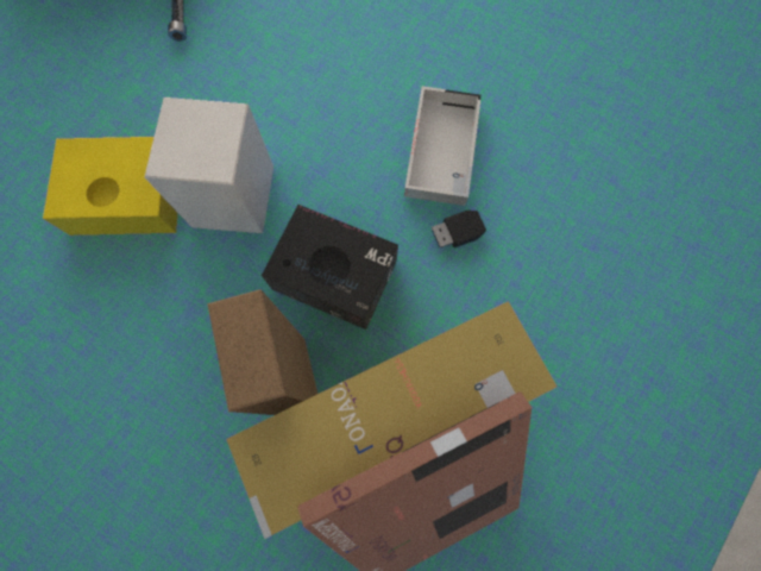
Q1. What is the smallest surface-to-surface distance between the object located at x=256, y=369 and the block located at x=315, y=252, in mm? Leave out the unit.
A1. 20

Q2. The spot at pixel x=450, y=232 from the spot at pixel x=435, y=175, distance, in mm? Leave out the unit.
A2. 43

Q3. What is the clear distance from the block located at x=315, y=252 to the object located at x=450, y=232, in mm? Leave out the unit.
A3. 28

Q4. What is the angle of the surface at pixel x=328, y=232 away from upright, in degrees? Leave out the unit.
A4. 90

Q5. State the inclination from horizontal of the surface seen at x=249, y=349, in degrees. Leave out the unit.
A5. 0

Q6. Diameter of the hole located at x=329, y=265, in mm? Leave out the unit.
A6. 24

